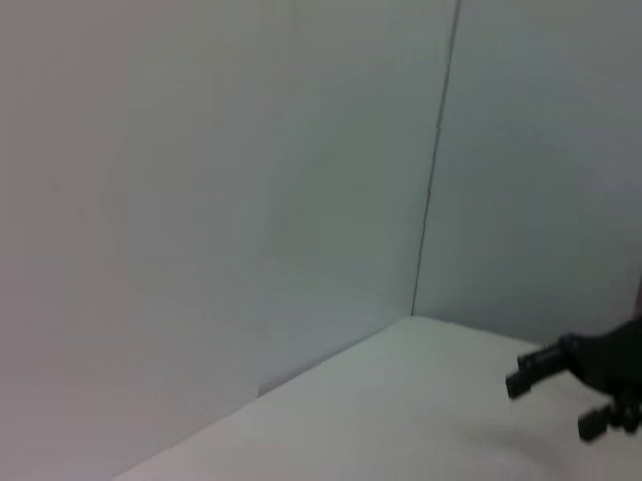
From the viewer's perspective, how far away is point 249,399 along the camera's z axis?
1.993 feet

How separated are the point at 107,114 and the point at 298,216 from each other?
0.806 ft

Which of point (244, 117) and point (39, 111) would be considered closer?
point (39, 111)

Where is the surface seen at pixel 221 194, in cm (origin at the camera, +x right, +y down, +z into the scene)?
(-7.9, -4.1, 51.7)

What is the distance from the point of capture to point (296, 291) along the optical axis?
0.64 metres

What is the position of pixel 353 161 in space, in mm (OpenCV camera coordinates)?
(44, -92, 688)

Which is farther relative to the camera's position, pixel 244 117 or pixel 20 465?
pixel 244 117

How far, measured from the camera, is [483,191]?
2.933 ft

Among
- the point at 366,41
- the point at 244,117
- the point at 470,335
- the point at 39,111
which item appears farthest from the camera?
the point at 470,335

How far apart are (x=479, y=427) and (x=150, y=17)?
1.569 ft

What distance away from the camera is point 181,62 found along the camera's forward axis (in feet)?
1.50

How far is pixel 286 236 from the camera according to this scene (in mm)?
605

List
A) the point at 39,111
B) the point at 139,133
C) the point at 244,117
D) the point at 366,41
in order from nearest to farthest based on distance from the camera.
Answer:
the point at 39,111, the point at 139,133, the point at 244,117, the point at 366,41

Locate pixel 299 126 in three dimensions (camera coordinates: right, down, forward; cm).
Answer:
(-1.4, -11.3, 59.1)

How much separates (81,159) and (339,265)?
0.36 metres

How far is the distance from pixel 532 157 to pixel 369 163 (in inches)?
11.17

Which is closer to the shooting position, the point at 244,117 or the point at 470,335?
the point at 244,117

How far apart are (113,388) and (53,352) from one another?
0.07 m

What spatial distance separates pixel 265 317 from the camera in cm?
60.2

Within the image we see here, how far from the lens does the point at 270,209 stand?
0.58 metres

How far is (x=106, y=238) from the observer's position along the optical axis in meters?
0.43

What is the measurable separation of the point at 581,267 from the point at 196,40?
62.8 cm

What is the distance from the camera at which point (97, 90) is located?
40.4 centimetres
